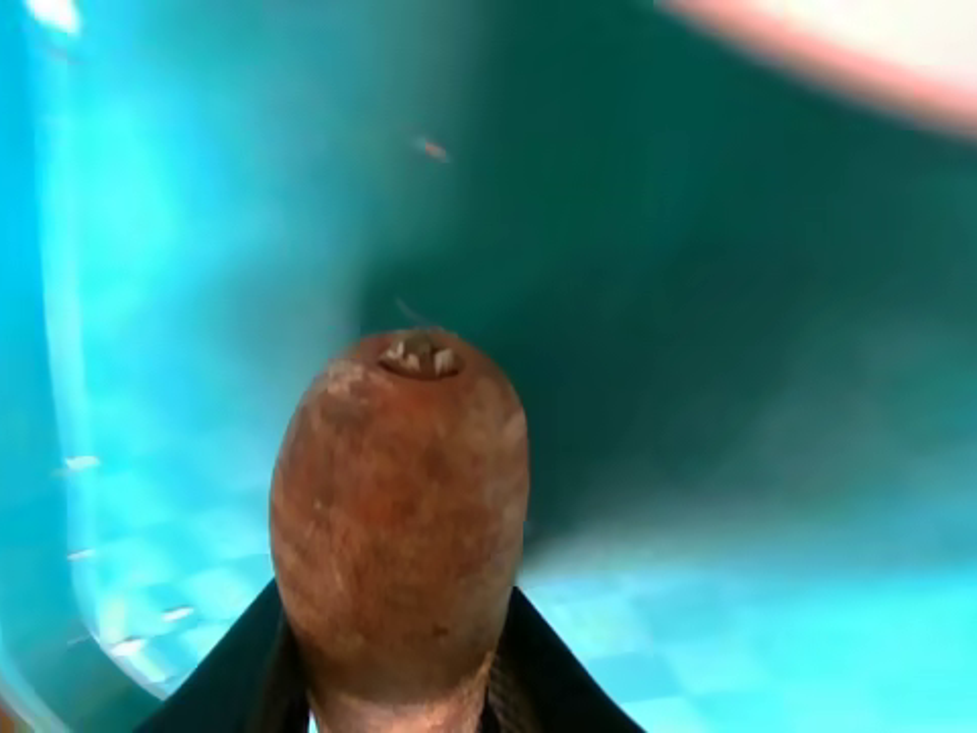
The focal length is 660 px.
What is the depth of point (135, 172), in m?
0.089
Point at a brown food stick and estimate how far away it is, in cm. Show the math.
Position in the image: (399, 487)
Endpoints: (271, 531), (522, 531)
Span in pixels = 522 - 271 = 251 px
True span ≈ 2.7 cm
Distance = focal length · true span / span in pixels = 660 · 2.7 / 251 = 7.1 cm
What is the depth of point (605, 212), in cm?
7.7
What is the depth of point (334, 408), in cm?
6.8
